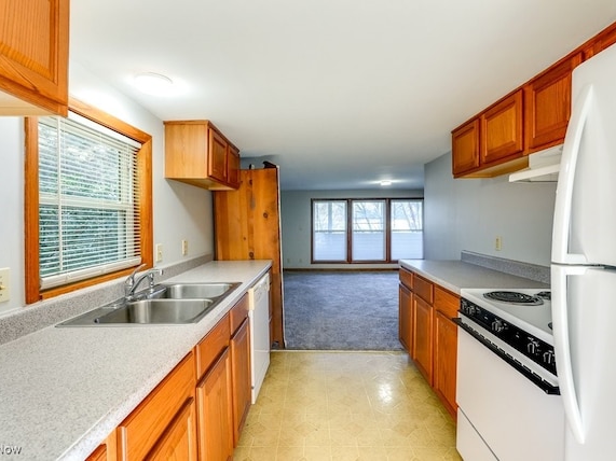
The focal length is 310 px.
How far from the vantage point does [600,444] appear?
0.77 m

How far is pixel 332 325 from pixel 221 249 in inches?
66.4

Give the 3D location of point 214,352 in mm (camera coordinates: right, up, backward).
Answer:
(-420, -548, -1374)

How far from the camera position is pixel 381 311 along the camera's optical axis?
172 inches

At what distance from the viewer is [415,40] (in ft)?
4.23

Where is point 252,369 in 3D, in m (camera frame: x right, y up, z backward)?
(-0.37, -0.94, -2.07)

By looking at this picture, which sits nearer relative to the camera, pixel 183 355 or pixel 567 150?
pixel 567 150

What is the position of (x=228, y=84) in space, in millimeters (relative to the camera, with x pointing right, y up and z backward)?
(-439, 803, -1688)

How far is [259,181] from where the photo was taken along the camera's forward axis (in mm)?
3171

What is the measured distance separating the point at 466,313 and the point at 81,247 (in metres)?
2.03

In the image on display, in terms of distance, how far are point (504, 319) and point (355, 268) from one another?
649 centimetres

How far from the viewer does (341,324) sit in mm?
3875

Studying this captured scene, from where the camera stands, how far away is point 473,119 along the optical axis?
7.46 ft

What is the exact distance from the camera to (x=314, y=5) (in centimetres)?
108

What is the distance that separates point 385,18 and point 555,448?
1.63m

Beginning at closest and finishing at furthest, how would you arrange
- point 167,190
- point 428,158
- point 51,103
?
point 51,103 < point 167,190 < point 428,158

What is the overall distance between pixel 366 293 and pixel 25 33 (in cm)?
533

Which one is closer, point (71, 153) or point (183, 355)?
point (183, 355)

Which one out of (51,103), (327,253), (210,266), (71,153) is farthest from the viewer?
(327,253)

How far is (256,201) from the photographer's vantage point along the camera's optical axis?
10.4 ft

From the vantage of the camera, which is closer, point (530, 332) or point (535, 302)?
point (530, 332)

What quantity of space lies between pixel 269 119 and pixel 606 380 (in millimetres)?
2171

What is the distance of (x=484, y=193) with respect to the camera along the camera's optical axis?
8.97 feet
